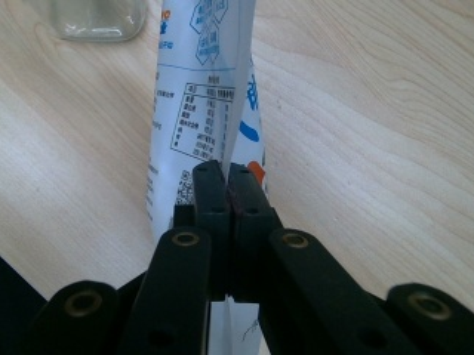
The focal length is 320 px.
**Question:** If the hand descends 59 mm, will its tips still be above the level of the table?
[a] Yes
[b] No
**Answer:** a

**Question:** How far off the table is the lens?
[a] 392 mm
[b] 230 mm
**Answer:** b

